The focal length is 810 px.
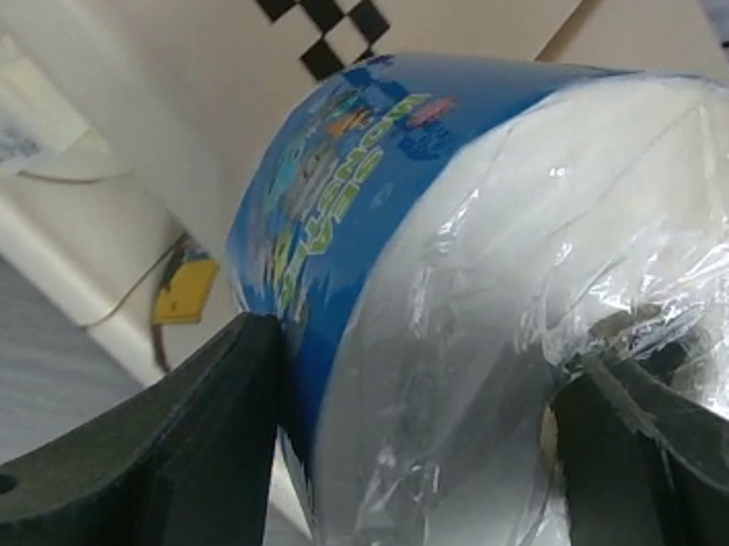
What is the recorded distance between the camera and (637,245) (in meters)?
0.124

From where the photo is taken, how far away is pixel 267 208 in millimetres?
159

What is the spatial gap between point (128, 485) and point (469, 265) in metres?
0.060

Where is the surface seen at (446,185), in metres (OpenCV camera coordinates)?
(0.012, -0.012, 0.114)

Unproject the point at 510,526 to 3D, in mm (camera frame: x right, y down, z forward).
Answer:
(23, 40, 129)

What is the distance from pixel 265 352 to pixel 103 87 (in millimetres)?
108

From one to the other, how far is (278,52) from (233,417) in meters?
0.145

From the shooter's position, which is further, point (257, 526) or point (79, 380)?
point (79, 380)

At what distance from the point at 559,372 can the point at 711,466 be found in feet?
0.176

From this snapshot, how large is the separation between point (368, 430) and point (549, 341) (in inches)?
1.21

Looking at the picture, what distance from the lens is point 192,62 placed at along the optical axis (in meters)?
0.213

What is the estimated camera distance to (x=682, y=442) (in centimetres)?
8.3

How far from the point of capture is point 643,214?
123 mm

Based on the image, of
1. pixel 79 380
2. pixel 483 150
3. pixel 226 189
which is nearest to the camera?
pixel 483 150

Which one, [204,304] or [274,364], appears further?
[204,304]

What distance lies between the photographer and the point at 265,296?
0.487ft

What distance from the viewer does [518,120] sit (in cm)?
11.7

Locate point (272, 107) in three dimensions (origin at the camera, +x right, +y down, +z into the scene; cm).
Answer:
(-2.6, -4.6, 22.7)

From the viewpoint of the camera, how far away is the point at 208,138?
215mm

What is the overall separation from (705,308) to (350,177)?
0.206 ft

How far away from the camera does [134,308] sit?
1.350 ft

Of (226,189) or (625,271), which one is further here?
(226,189)

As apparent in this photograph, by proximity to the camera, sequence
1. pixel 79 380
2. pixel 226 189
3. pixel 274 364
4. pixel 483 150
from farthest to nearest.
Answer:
pixel 79 380 > pixel 226 189 > pixel 274 364 > pixel 483 150
